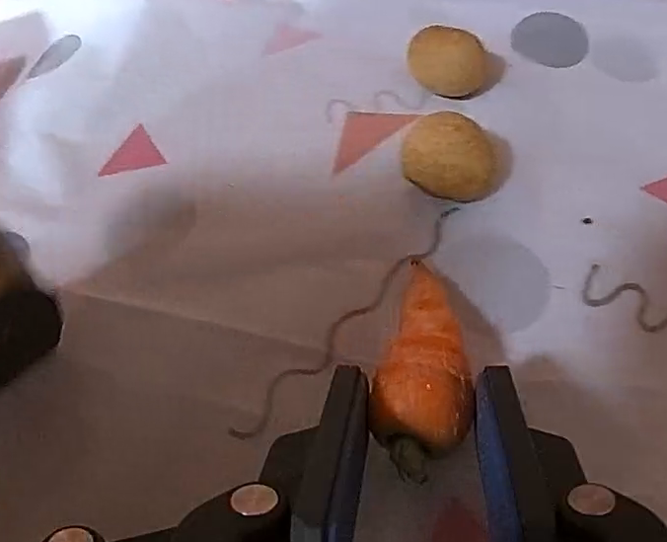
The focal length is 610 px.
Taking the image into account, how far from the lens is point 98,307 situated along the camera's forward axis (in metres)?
0.167

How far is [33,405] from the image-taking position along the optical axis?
14.9 centimetres

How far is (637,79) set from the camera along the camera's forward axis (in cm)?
19.5

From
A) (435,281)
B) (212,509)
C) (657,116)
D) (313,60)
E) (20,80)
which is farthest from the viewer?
(20,80)

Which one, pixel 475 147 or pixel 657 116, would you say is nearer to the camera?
pixel 475 147

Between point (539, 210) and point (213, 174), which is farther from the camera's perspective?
point (213, 174)

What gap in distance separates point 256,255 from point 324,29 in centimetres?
11.5

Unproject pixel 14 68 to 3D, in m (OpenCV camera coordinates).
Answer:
(-0.161, -0.094, 0.258)

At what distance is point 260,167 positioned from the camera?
194 mm

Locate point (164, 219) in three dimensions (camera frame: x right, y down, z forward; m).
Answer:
(-0.053, -0.015, 0.184)

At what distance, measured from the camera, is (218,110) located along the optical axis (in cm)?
21.5

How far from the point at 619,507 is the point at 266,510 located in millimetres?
49

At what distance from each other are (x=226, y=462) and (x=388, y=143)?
0.112 m

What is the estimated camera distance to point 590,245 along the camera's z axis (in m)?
0.158

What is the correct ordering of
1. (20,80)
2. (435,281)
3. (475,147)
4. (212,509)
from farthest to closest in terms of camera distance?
1. (20,80)
2. (475,147)
3. (435,281)
4. (212,509)

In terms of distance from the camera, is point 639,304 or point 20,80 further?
point 20,80

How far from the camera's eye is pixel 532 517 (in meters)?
0.075

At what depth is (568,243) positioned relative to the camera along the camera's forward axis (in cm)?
16.0

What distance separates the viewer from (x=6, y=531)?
128 mm

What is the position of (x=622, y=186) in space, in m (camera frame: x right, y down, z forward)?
(0.087, -0.025, 0.168)

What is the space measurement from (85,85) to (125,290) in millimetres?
108

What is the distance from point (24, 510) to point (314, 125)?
15.0 cm

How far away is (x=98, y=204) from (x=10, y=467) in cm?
9.1
